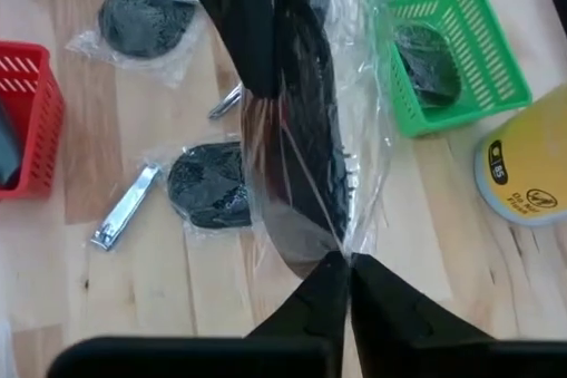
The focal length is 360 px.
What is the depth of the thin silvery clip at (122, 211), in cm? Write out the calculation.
True span ≈ 7.5 cm
Edges: (99, 246), (153, 165)
Span in pixels = √((153 − 99)² + (246 − 165)²) = 97 px
Depth = focal length × true span ÷ span in pixels = 360 × 7.5 ÷ 97 = 27.8 cm
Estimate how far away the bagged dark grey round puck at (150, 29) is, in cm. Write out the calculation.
True span ≈ 7.4 cm
Edges: (100, 29), (186, 29)
Span in pixels = 186 − 100 = 86 px
Depth = focal length × true span ÷ span in pixels = 360 × 7.4 ÷ 86 = 31.0 cm
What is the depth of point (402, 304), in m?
0.071
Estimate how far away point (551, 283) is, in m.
0.341
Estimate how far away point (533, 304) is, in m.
0.333
